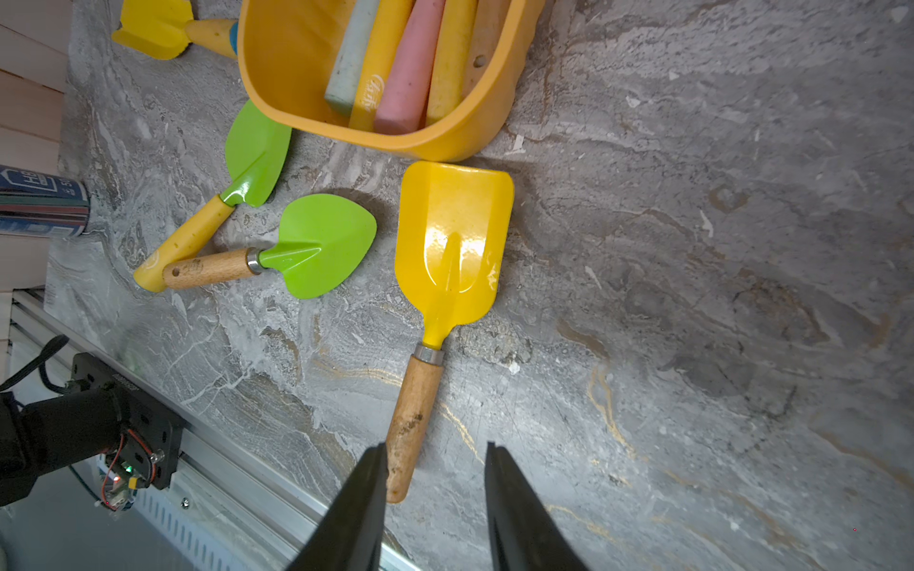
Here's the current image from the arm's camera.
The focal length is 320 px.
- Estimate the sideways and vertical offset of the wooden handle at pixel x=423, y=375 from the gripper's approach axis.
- left 1.0 centimetres, down 4.5 centimetres
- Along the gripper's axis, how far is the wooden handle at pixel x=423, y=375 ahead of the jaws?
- 8.5 centimetres
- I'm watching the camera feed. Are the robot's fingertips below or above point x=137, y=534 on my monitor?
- above
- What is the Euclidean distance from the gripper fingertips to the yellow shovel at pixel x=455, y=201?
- 13.3 centimetres
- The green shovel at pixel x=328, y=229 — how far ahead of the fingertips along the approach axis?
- 16.5 centimetres
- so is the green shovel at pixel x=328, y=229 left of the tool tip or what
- yes
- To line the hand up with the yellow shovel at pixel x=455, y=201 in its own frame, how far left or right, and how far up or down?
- right 0.8 centimetres, up 4.4 centimetres
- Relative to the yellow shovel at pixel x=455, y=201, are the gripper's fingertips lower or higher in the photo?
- lower
